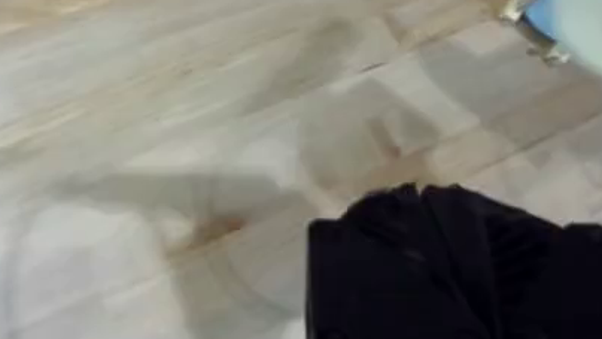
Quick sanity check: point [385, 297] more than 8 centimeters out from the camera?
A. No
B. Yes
B
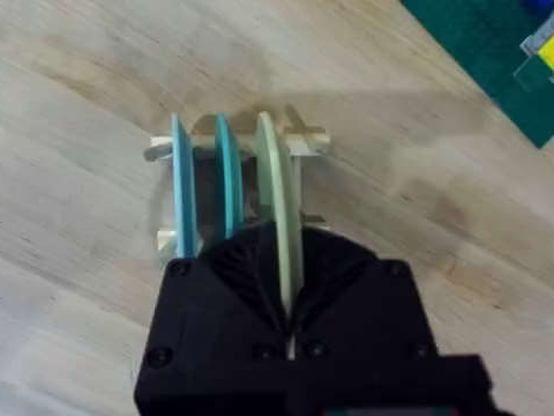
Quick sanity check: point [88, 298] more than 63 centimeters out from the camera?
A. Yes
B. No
B
